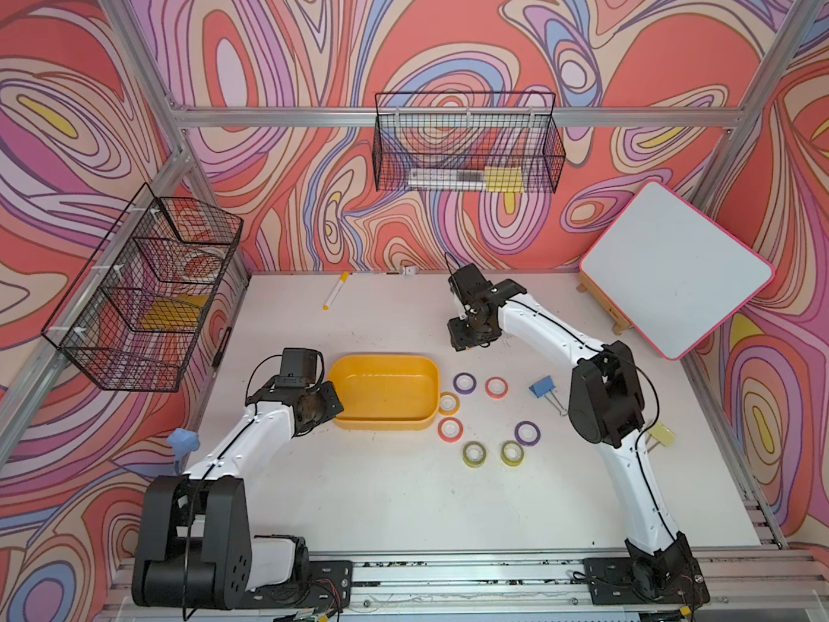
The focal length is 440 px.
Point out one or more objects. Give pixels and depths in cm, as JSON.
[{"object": "blue cloth", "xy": [183, 442], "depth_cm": 67.0}, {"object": "yellow item in left basket", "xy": [175, 312], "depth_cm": 72.5}]
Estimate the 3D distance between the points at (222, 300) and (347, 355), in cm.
42.8
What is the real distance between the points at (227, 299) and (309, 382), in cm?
60.0
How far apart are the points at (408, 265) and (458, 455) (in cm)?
56.2
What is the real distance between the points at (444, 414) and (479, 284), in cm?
32.1
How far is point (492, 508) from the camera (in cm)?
83.1
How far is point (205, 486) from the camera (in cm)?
45.1
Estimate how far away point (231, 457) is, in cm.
49.2
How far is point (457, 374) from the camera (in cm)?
101.3
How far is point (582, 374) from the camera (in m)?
0.584
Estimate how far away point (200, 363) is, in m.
1.053
